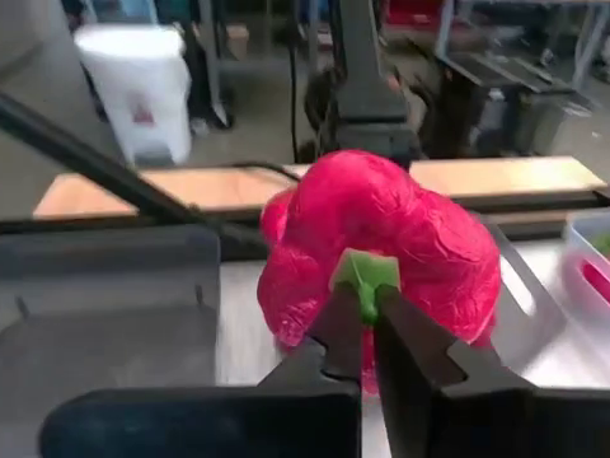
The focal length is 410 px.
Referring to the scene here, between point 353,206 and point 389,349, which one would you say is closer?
point 389,349

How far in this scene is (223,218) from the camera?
1.451ft

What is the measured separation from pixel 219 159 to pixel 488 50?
2376 millimetres

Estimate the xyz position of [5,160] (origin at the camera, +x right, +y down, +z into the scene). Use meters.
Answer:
(-1.449, -0.329, 2.065)

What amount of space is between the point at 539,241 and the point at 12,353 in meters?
0.514

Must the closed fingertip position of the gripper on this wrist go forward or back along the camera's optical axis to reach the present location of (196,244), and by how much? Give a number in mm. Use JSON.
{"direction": "forward", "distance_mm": 221}

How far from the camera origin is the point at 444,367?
63mm

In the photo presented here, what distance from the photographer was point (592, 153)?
7.582ft

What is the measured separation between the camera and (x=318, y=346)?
0.230ft

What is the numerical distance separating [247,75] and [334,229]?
3030mm

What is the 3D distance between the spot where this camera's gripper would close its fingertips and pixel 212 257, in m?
0.244

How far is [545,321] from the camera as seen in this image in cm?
27.0

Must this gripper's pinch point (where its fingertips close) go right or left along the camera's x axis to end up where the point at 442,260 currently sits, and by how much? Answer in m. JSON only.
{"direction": "right", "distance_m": 0.024}

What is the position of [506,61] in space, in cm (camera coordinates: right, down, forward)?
(104.8, -86.9, 206.8)

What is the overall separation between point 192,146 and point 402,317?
2.275 metres

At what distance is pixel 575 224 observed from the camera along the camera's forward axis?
1.142 feet

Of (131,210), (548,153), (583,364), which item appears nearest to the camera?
(583,364)

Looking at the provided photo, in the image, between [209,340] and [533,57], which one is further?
[533,57]

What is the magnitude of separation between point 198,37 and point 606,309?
2263mm

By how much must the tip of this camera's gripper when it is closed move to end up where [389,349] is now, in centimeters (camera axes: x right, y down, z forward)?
(0.0, 0.5, -2.8)

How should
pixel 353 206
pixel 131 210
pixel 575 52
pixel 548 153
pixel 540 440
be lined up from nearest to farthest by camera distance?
pixel 540 440 → pixel 353 206 → pixel 131 210 → pixel 548 153 → pixel 575 52

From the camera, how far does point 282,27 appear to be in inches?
116.63

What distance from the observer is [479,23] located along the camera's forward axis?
3.140m

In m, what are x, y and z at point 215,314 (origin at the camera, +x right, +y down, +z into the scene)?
(-0.077, 0.074, 0.360)

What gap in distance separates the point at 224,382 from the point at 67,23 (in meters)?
2.406

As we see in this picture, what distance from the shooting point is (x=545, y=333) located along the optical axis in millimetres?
264

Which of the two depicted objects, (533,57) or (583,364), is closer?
(583,364)
